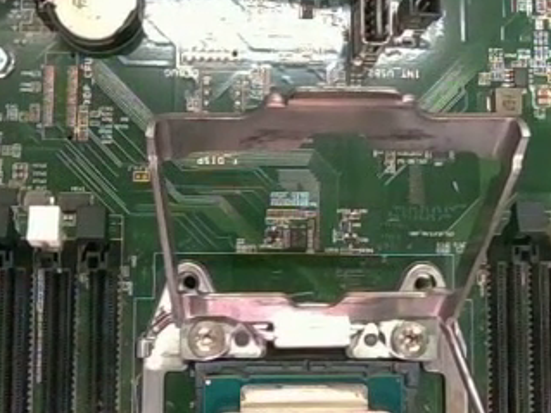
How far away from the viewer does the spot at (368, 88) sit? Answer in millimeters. 168 millimetres.
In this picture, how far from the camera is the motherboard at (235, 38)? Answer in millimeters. 169 millimetres.
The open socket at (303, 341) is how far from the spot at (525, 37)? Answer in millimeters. 94 millimetres.
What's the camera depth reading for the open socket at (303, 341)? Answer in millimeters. 160 millimetres.
